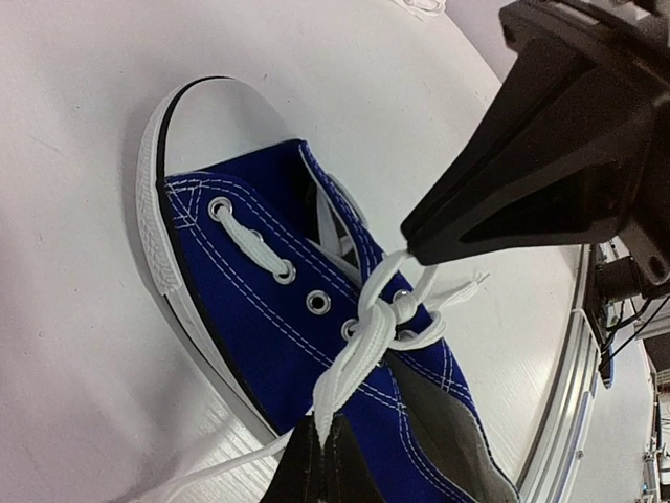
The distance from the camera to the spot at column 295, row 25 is 10.4 in.
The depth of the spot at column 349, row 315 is 5.3 in.
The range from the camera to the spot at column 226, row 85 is 5.9 in.
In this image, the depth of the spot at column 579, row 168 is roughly 2.9 in.
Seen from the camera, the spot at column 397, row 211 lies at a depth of 9.7 in.
